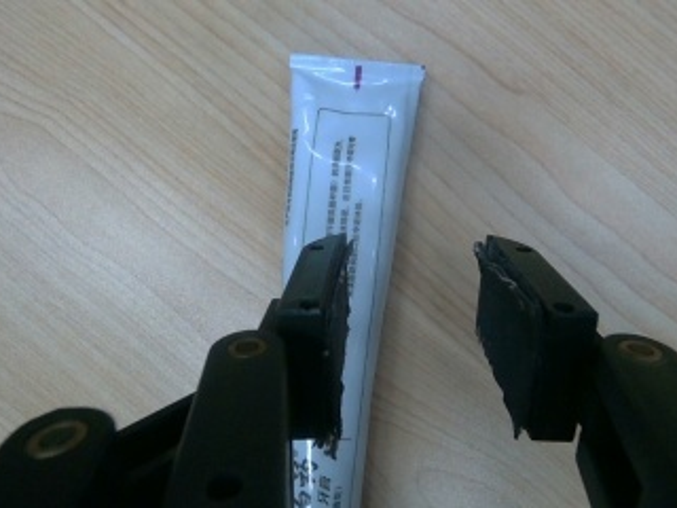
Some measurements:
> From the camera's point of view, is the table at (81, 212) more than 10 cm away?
Yep
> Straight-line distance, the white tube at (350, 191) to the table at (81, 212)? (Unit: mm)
I'd say 97 mm.
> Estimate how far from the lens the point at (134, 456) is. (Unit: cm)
Maybe 6.3 cm.
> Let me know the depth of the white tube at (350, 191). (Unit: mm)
Its depth is about 147 mm.
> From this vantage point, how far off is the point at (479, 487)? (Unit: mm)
I'd say 159 mm.
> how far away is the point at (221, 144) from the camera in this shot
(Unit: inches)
About 6.6 in.
